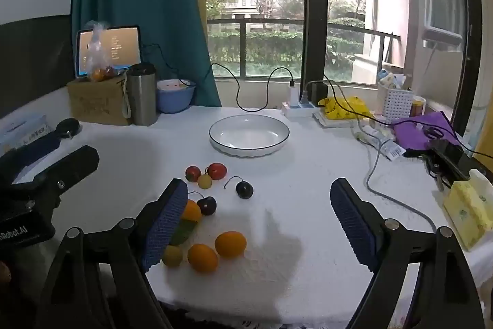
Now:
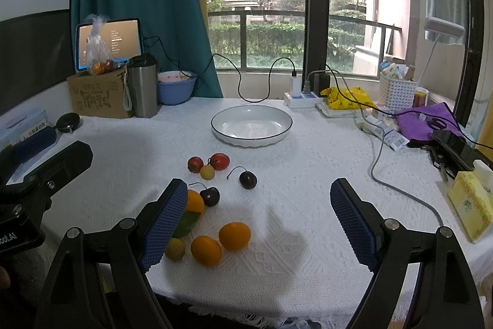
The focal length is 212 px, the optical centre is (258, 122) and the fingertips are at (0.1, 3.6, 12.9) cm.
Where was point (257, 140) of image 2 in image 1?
[254, 150]
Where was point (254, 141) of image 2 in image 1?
[251, 151]
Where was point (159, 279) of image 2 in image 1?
[157, 284]
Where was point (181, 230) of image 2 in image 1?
[178, 238]
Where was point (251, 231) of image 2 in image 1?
[247, 239]
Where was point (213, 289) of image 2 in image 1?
[209, 295]
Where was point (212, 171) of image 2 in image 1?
[209, 180]
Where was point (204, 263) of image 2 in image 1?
[200, 270]
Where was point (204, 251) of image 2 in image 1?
[200, 259]
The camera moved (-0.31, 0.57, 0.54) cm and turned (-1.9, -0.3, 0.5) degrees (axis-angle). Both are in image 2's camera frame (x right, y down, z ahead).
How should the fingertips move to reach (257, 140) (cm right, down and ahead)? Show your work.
In image 1: (254, 150)
Lens distortion: small
With the camera's turn undone = (254, 150) rotated by (1.9, 0.3, -0.5) degrees = (255, 143)
Shift in y = 143 − 140 = 3 px, too small to triangulate
Depth by eye ≈ 39.0 cm
Right of the camera = (x − centre x) × depth ÷ focal length = (257 − 258) × 39.0 ÷ 212 = -0.2 cm
Down from the camera = (y − centre y) × depth ÷ focal length = (140 − 122) × 39.0 ÷ 212 = 3.3 cm
Offset = (right, down, depth) − fingertips = (-0.2, 3.3, 39.0) − (0.1, 3.6, 12.9) = (-0.3, -0.3, 26.1) cm
Would the fingertips close on that exact spot? no
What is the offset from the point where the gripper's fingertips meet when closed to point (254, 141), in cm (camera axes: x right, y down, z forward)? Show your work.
In image 1: (251, 151)
Lens distortion: small
With the camera's turn undone = (251, 151) rotated by (1.9, 0.3, -0.5) degrees = (252, 144)
Shift in y = 144 − 141 = 3 px, too small to triangulate
Depth by eye ≈ 39.4 cm
Right of the camera = (x − centre x) × depth ÷ focal length = (254 − 258) × 39.4 ÷ 212 = -0.7 cm
Down from the camera = (y − centre y) × depth ÷ focal length = (141 − 122) × 39.4 ÷ 212 = 3.5 cm
Offset = (right, down, depth) − fingertips = (-0.7, 3.5, 39.4) − (0.1, 3.6, 12.9) = (-0.8, -0.1, 26.5) cm
Would the fingertips close on that exact spot? no
